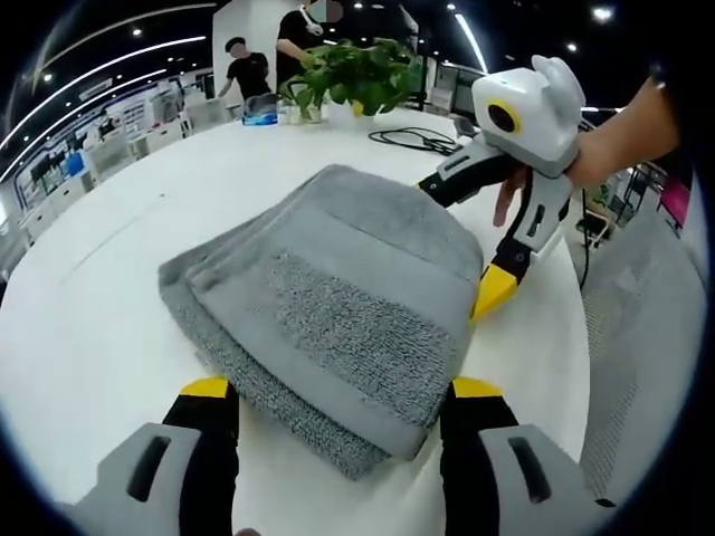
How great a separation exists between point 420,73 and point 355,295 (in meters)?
1.911

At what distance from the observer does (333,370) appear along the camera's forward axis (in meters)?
0.099

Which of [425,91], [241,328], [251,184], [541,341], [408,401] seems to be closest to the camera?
[408,401]

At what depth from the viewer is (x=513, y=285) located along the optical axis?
0.395 feet

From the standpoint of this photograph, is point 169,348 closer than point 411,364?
No

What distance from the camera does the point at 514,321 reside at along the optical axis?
0.157 meters

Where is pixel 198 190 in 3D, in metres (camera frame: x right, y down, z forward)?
(-0.233, -0.123, 0.290)

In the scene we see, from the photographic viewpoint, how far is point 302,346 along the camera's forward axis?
10.6 cm

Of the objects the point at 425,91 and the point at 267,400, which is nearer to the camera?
the point at 267,400

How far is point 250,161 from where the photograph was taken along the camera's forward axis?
0.373 m

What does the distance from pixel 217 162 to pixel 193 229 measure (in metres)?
0.257

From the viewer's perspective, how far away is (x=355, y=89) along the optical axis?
0.462m

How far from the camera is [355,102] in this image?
1.633ft

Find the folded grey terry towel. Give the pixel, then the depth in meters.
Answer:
[335,302], 0.121 meters

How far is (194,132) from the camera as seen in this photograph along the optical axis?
5.759ft

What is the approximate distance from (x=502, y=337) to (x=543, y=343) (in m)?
0.048

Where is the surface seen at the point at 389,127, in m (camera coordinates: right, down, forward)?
(0.120, -0.459, 0.653)

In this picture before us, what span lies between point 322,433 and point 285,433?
0.091ft
